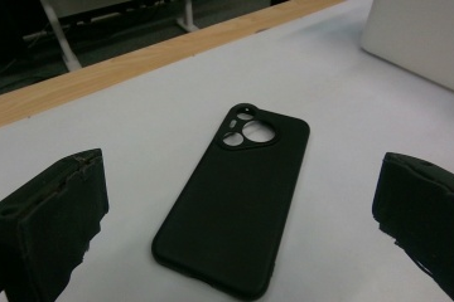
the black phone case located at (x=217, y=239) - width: 7.5 centimetres
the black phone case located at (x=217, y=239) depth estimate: 17.7 centimetres
